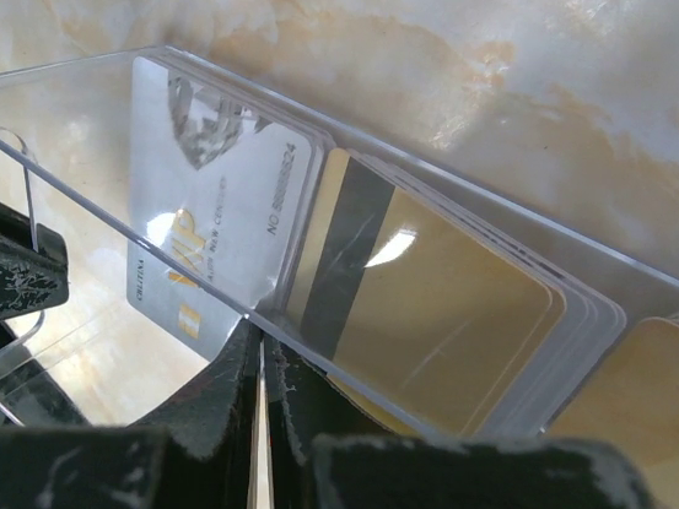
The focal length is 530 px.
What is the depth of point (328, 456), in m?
0.033
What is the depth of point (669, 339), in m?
0.099
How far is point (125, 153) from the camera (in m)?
0.151
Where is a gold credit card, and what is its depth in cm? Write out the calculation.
Pixel: (431, 318)
Endpoints: (306, 234), (515, 372)
Size in the image = sqrt((515 - 306)^2 + (372 - 234)^2) = 250 px
Actual size ≈ 5.5 cm
Distance from the camera = focal length * actual size / size in the image = 530 * 5.5 / 250 = 11.7 cm
